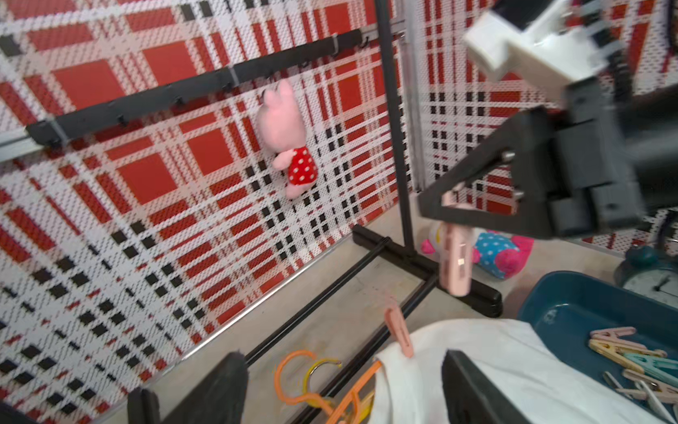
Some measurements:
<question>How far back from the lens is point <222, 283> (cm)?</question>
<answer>roughly 65.2 cm</answer>
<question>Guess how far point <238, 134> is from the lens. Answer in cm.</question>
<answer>roughly 56.7 cm</answer>
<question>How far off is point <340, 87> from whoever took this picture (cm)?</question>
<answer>roughly 67.8 cm</answer>
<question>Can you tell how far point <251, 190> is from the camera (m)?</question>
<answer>roughly 0.625 m</answer>
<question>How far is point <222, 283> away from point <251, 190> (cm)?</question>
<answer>roughly 21.7 cm</answer>
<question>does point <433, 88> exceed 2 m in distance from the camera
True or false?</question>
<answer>false</answer>
